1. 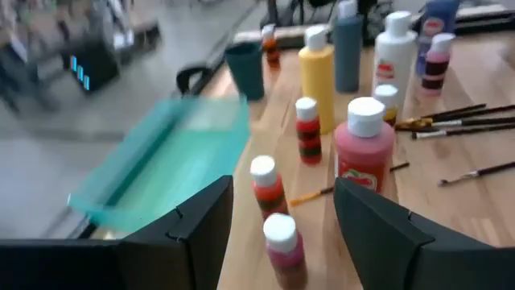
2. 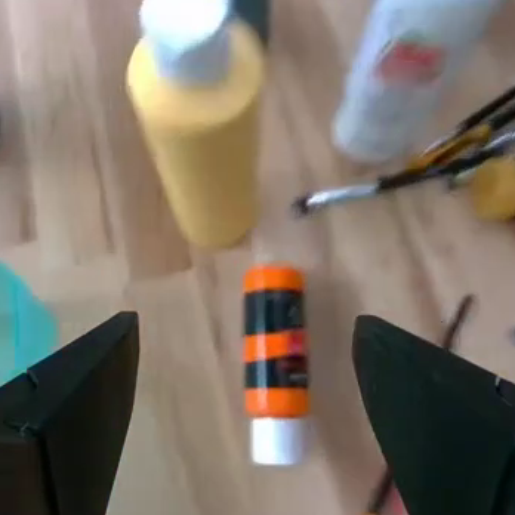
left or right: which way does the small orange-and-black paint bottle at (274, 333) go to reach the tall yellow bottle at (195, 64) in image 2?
left

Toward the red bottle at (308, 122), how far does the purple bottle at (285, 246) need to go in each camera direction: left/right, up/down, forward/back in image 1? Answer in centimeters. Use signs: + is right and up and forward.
+4.5, +11.3, +13.9

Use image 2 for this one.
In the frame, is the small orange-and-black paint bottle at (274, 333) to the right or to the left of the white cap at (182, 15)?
right

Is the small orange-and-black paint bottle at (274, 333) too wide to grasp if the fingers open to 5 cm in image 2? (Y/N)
N

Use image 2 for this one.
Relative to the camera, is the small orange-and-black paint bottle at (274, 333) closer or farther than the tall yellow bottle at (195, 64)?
farther

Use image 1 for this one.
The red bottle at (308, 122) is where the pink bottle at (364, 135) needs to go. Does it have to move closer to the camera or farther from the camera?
farther

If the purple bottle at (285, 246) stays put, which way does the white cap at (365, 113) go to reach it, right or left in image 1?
left

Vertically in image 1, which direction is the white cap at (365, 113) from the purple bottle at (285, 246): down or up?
up

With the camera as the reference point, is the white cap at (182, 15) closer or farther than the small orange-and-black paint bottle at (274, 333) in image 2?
closer

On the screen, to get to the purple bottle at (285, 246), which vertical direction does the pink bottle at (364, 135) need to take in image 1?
down

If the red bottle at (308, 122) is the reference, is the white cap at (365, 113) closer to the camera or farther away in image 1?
closer

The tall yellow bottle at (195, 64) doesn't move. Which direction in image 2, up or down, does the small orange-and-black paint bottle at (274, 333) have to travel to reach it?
up

